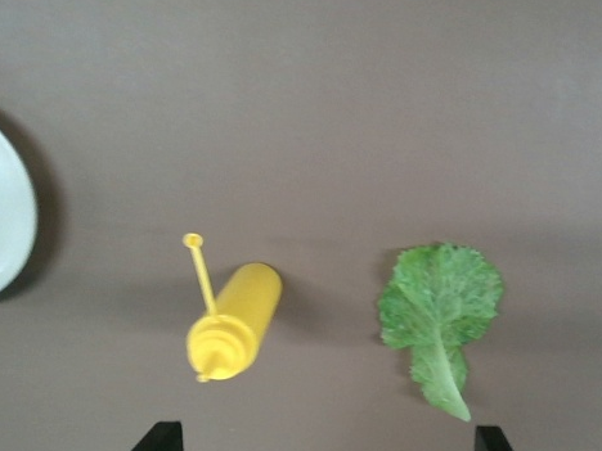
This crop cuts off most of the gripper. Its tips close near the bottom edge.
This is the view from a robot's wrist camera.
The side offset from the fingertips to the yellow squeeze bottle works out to 83 mm left.
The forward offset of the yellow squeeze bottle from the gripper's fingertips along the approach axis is 171 mm.
